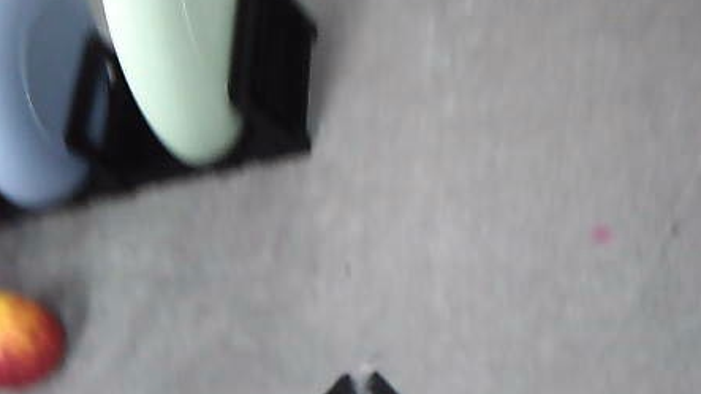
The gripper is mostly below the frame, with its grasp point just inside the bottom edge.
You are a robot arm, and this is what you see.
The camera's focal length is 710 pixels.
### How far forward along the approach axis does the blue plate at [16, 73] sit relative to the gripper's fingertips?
The blue plate at [16, 73]: 360 mm.

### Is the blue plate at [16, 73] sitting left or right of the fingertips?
For the blue plate at [16, 73], it's left.

